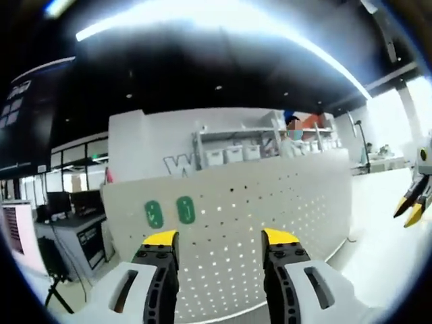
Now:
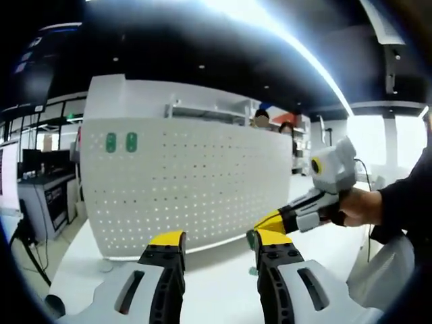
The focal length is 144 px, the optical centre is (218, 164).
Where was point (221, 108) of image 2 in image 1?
[249, 126]
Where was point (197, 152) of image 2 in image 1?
[274, 202]
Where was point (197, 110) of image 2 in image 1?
[225, 133]
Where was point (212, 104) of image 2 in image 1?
[239, 123]
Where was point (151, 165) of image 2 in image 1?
[221, 235]
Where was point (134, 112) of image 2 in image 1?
[161, 145]
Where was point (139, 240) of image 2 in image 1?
[210, 309]
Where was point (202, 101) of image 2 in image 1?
[228, 123]
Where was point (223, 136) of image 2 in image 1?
[297, 173]
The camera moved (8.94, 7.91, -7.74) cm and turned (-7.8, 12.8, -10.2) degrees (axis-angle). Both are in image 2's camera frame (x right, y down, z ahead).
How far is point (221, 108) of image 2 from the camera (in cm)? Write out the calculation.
Same point in image 1: (249, 126)
Lens distortion: small
Without the rotation = (249, 126) rotated by (7.8, -12.8, 10.2) degrees = (225, 109)
Disparity in x = 225 - 221 = 4 px, too small to triangulate
Depth by eye ≈ 308.8 cm
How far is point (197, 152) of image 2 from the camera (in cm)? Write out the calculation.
Same point in image 1: (274, 202)
Lens distortion: too large to triangulate
Depth by eye ≈ 35.5 cm
